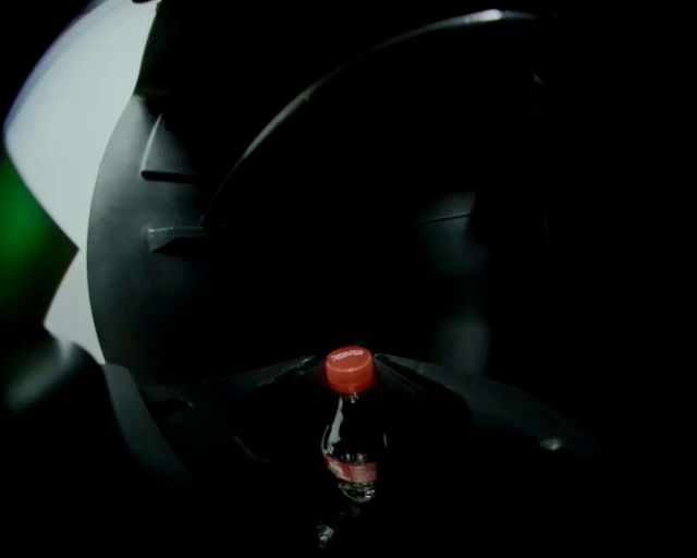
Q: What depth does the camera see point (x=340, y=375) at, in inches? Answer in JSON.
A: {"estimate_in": 3.5}
